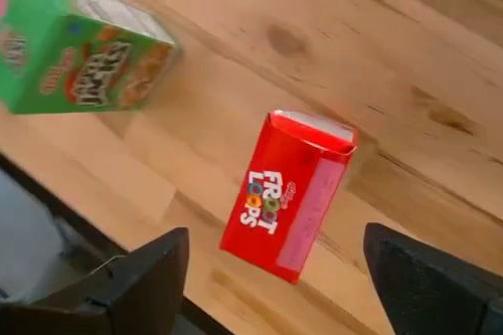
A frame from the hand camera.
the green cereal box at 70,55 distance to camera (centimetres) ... 18.9
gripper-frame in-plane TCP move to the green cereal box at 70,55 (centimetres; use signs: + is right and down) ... [-11.2, -5.8]
